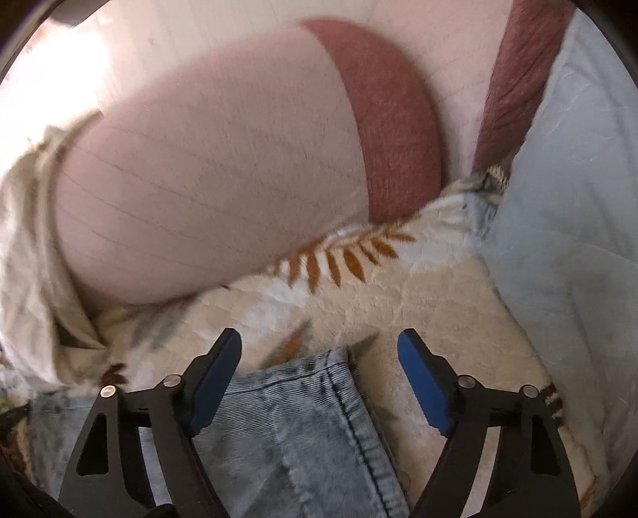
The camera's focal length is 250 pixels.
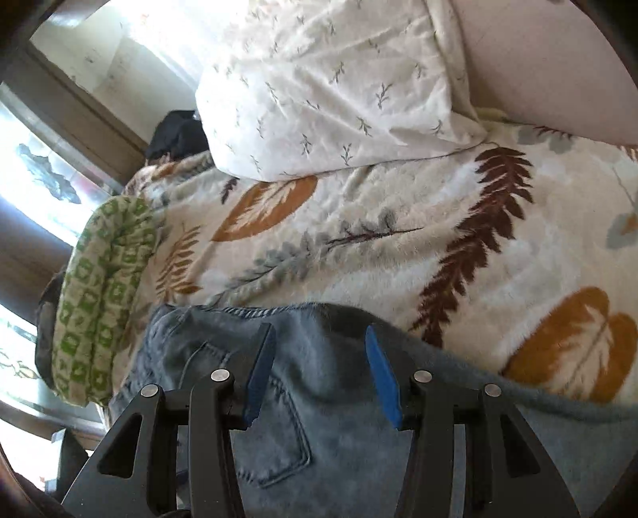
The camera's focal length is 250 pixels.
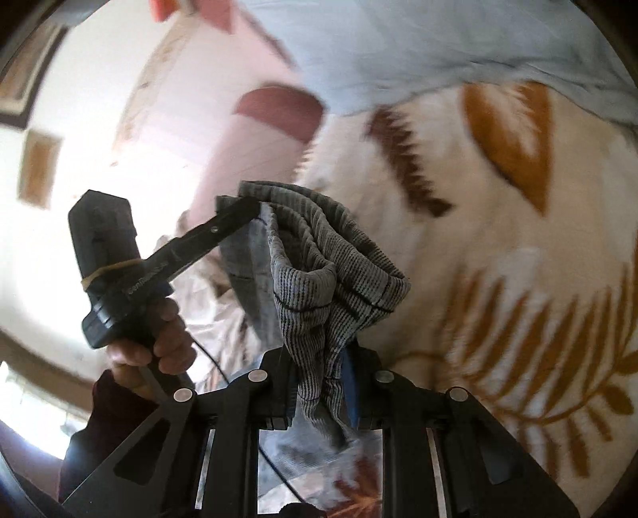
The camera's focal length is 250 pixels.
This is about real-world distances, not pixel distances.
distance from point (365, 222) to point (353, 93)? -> 22.1 centimeters
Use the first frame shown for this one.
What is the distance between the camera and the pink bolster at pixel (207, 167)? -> 17.0 centimeters
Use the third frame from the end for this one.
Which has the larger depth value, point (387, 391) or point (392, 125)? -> Point (392, 125)
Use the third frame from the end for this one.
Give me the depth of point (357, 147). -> 18.2 centimeters
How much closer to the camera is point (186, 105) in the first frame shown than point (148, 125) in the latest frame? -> 41.2 centimeters
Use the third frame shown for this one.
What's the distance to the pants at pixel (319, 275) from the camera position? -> 9.2 centimeters
